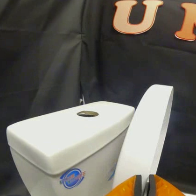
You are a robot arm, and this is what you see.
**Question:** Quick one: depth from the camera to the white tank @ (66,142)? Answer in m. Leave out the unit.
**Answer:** 0.226

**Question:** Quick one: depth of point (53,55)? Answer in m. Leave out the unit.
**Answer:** 1.025

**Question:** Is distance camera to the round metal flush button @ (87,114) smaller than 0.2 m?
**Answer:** no

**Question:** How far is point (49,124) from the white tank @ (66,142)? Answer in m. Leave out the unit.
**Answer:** 0.079

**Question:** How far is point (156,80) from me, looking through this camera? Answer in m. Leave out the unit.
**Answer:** 0.970

